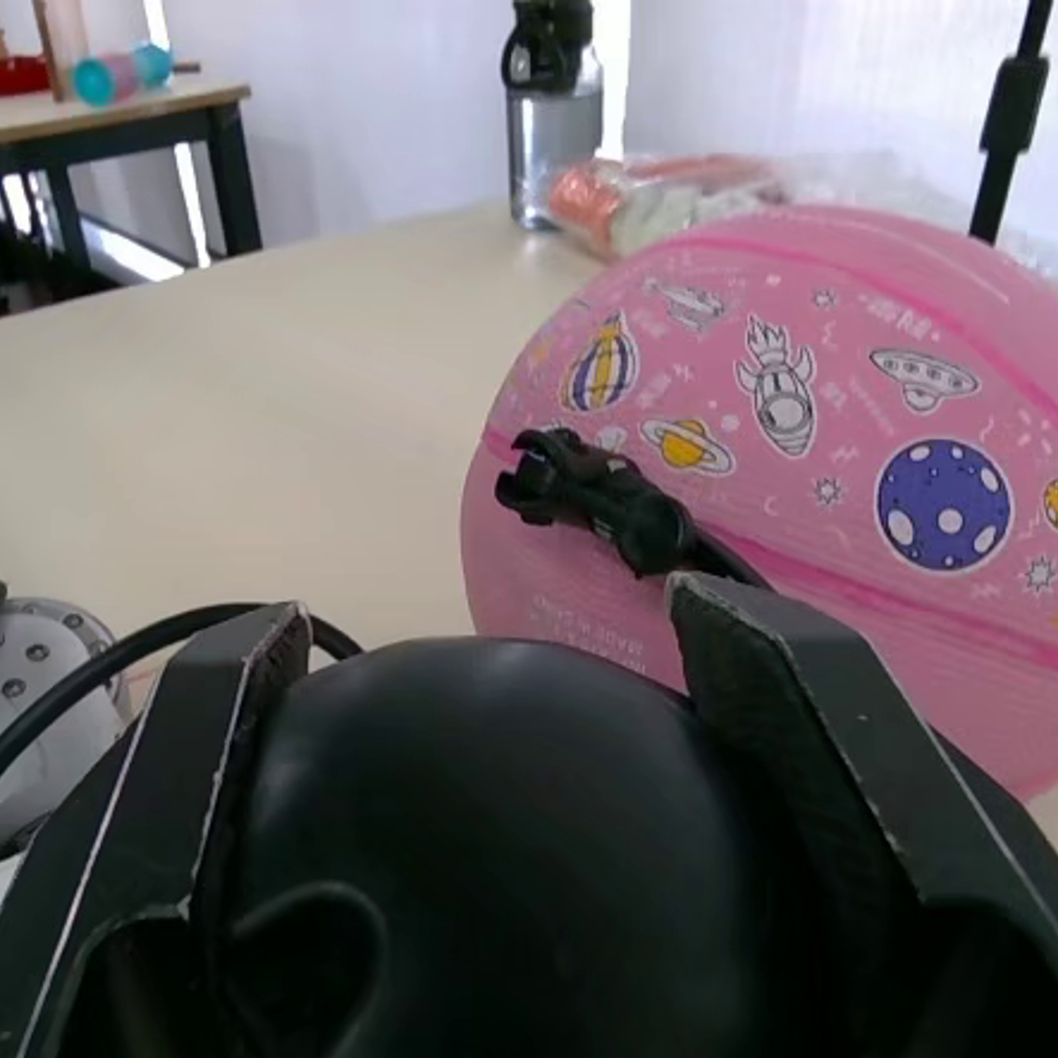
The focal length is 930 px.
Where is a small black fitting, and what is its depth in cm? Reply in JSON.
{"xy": [588, 490], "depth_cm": 18.3}
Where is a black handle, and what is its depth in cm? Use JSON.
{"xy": [471, 882], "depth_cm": 6.2}
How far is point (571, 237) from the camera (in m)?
0.820
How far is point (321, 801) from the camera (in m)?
0.067
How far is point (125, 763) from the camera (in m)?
0.069
